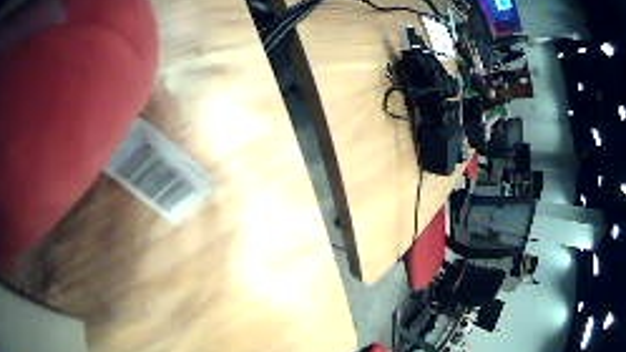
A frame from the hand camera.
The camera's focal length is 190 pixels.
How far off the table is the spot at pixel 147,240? ~0.0 cm
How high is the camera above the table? ~10.1 cm
